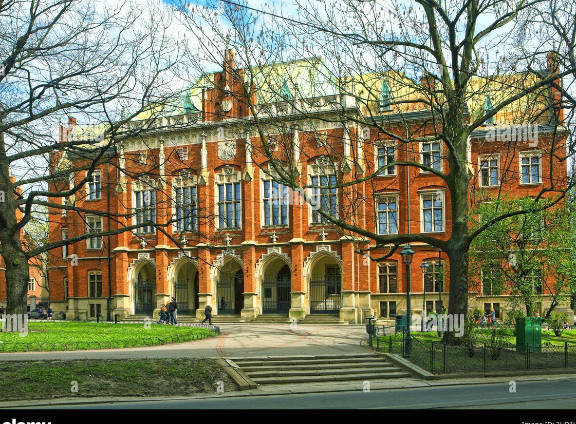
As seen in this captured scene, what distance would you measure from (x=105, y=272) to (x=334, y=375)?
3292 centimetres

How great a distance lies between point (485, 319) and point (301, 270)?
1199cm

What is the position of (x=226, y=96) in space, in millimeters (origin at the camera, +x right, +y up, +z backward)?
(-4328, 8061, -41656)

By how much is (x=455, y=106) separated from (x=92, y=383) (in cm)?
1424

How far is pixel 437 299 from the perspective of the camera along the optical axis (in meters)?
38.8

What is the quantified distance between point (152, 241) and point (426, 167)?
28.2 m

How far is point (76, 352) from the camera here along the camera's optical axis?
19576 millimetres

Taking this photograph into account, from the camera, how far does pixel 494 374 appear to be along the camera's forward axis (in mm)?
17330

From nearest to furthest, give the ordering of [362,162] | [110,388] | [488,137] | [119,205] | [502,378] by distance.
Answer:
[110,388] < [502,378] < [488,137] < [362,162] < [119,205]

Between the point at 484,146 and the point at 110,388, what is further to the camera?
the point at 484,146

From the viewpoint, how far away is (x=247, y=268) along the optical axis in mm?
40109

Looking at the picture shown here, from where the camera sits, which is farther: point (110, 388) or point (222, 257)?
point (222, 257)

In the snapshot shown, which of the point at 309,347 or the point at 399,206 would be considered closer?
the point at 309,347

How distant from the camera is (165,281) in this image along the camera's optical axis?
43.3 metres

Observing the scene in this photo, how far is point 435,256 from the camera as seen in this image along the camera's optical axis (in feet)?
126

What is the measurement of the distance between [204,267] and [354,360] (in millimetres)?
24123

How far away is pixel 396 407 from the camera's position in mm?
11780

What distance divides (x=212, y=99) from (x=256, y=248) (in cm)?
1081

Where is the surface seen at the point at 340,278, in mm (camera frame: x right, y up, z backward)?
(3581, -4569, -40659)

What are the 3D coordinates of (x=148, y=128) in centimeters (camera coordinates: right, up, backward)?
(-529, 315, -2261)

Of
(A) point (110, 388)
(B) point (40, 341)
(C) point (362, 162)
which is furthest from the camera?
(C) point (362, 162)

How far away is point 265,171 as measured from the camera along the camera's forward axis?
67.4 ft

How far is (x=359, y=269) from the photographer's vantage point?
3835cm
